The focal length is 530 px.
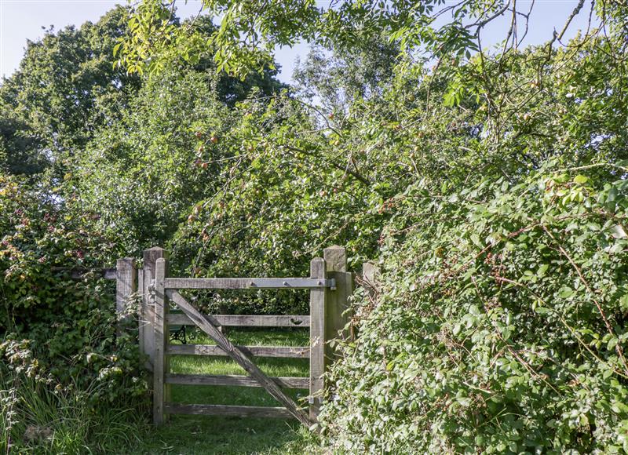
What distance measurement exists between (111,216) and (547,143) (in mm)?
6796

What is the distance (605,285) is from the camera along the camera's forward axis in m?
2.75

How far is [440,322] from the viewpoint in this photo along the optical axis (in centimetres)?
326

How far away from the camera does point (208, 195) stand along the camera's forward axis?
1008 cm

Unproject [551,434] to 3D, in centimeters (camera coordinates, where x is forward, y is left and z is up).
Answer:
(269, -121, -105)

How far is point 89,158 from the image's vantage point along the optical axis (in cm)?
1182

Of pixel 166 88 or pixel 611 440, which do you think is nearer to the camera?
pixel 611 440

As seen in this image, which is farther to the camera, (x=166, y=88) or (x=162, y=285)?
(x=166, y=88)

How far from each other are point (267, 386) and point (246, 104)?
3711mm

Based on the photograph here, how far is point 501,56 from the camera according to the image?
5.41 m

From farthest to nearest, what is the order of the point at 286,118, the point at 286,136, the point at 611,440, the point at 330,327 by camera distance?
the point at 286,118 → the point at 286,136 → the point at 330,327 → the point at 611,440

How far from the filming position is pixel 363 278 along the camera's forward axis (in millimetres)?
4504

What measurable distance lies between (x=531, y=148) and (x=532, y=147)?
0.03 metres

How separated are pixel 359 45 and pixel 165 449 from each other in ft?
19.2

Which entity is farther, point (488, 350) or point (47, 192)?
point (47, 192)

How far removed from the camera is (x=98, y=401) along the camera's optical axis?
4617 millimetres

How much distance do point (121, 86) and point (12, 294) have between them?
64.2 ft

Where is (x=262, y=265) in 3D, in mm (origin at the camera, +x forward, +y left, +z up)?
(6527, 633, -469)

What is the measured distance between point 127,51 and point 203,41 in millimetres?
934

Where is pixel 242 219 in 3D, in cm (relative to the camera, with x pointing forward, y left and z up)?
(706, 95, 11)

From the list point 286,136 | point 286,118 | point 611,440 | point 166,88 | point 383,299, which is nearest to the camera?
point 611,440

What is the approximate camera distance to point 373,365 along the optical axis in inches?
138

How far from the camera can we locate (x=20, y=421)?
4328mm
